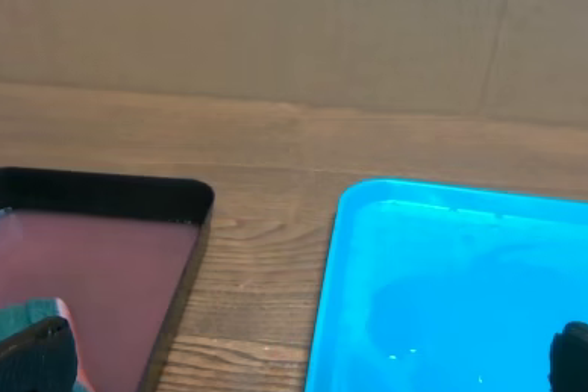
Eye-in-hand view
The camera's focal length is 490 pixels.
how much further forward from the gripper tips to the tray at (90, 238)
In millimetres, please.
Approximately 239 mm.
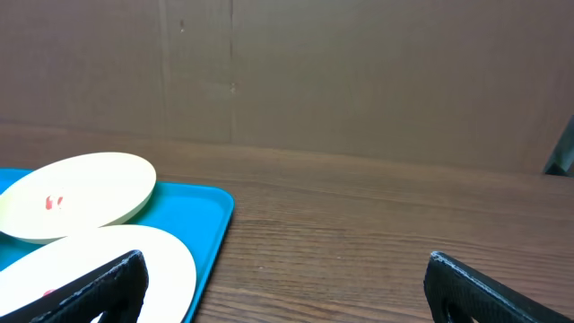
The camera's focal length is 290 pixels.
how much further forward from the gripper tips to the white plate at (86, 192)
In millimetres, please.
Approximately 288 mm.
